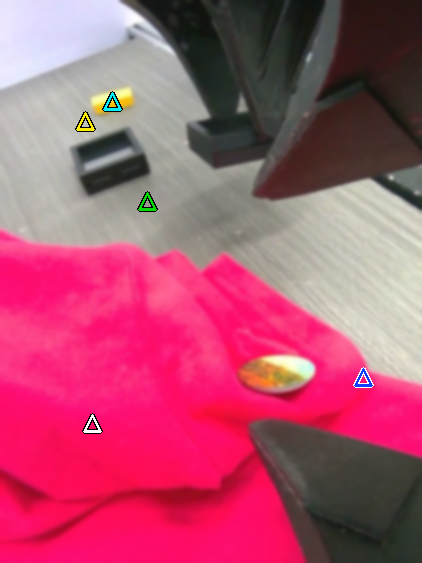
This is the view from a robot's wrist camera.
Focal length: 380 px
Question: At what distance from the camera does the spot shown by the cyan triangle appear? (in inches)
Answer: 19.5 inches

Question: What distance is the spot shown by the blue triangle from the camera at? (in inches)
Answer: 8.0 inches

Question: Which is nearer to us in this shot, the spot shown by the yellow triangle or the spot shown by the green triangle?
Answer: The spot shown by the green triangle

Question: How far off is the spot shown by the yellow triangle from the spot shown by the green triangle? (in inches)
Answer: 8.1 inches

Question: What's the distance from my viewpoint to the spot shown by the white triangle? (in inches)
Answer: 5.7 inches

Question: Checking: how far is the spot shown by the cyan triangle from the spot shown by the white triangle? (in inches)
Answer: 18.0 inches

